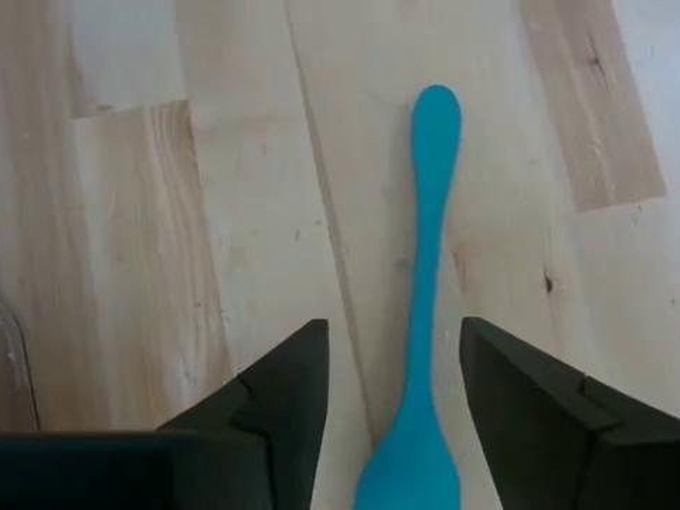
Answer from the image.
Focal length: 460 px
The blue spoon at (428, 241) sits six centimetres from the gripper's fingertips.
